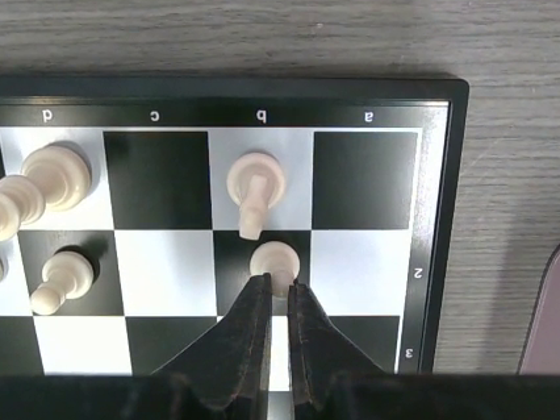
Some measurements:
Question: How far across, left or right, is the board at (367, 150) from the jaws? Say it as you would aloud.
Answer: right three centimetres

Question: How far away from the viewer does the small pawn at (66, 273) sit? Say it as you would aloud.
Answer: sixteen centimetres

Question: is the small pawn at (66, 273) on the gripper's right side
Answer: nope

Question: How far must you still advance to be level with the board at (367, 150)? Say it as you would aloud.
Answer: four centimetres

